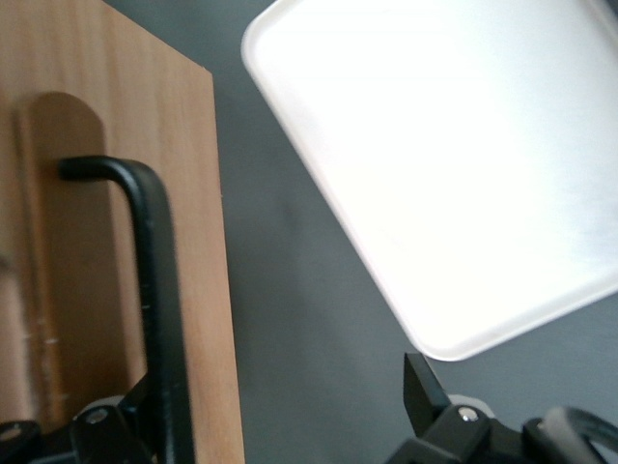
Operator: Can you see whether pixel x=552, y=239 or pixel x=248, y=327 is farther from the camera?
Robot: pixel x=248, y=327
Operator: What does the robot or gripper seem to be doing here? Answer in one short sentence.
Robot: It seems to be working near a wooden piece with a handle and a pale tray-like object, but the exact task isn't clear.
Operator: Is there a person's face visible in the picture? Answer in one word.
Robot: No
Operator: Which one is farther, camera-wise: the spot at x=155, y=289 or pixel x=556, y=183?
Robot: pixel x=556, y=183
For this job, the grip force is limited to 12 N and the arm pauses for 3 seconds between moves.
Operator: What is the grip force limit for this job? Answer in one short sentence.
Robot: The grip force is limited to 12 N.
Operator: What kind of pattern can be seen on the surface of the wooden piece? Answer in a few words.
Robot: Faint wood grain lines
